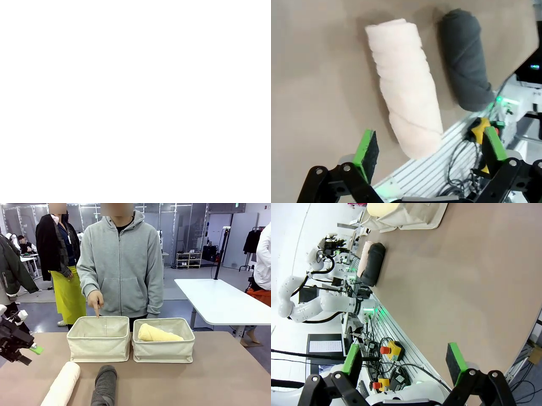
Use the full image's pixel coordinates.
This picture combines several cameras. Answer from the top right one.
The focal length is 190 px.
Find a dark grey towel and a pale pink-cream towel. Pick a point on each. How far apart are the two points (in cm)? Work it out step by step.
Dark grey towel: pixel (465, 59), depth ≈ 34.5 cm
Pale pink-cream towel: pixel (404, 85), depth ≈ 25.1 cm
Offset across the image ≈ 11.1 cm
Depth offset = 34.5 − 25.1 = 9.4 cm
Distance = √(offset across the image² + depth offset²) = √(11.1² + 9.4²) = 14.5 cm
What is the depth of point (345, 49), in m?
0.25
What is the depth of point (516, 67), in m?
0.65
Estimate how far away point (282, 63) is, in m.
0.19
